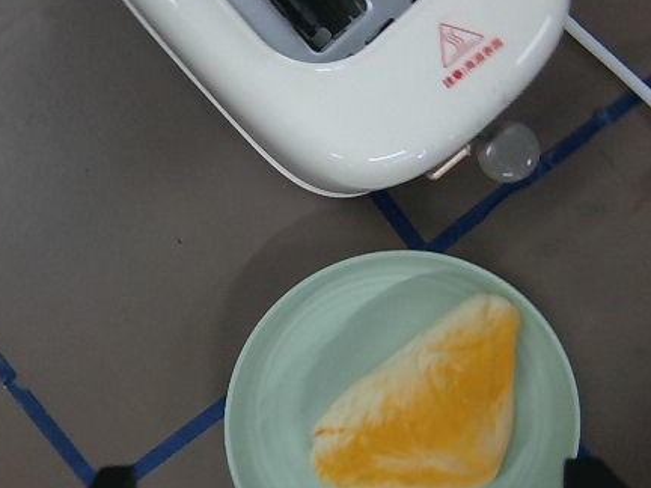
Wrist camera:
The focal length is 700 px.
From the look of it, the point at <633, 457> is 0.43 m from the camera.
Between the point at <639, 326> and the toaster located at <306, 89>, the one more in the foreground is the toaster located at <306, 89>.
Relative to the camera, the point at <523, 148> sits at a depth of 0.27 m.
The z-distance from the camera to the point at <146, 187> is 0.40 m.
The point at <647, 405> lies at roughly 0.43 m from the camera.
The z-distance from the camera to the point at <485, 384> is 0.37 m.
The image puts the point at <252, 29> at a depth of 0.24 m.
